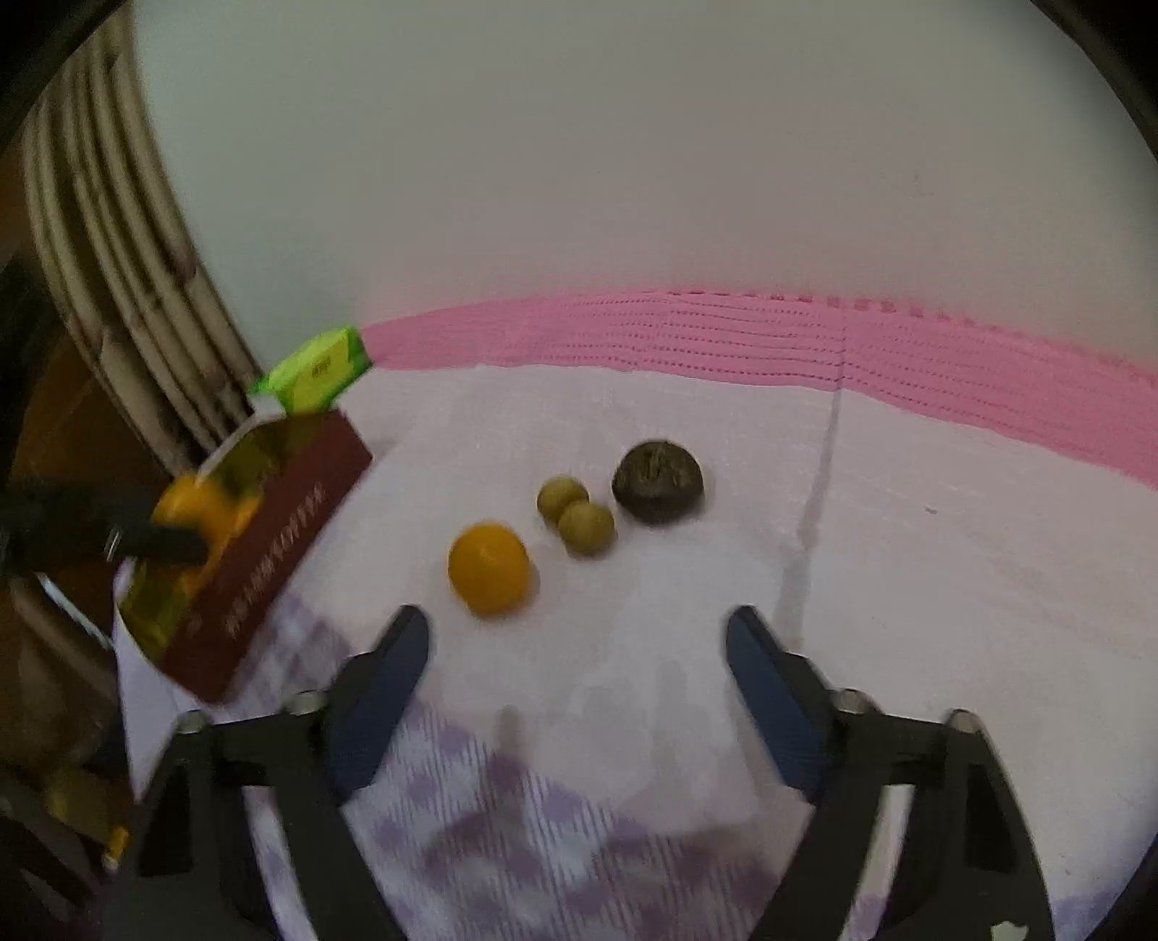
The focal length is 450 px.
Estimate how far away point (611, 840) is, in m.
0.11
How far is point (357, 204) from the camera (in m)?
0.47
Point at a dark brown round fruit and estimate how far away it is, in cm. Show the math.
Pixel: (657, 481)
Endpoints: (628, 452), (688, 512)
Apparent size = √((688 - 628)² + (512 - 452)²) = 85 px
Real size ≈ 4.0 cm
Depth = focal length × real size / apparent size = 450 × 4.0 / 85 = 21.2 cm
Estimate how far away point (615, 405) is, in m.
0.28
